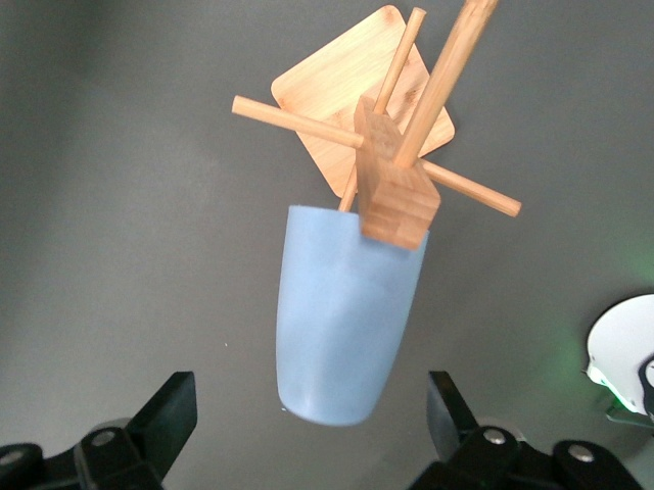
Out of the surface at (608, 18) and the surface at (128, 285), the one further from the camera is the surface at (128, 285).
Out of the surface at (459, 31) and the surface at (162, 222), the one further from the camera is the surface at (162, 222).
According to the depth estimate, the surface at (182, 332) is 61 centimeters from the camera.
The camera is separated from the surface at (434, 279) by 55 centimeters.
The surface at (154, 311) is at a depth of 60 centimeters.
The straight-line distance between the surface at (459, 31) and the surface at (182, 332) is 59 centimeters.
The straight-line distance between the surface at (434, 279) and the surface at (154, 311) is 42 centimeters.
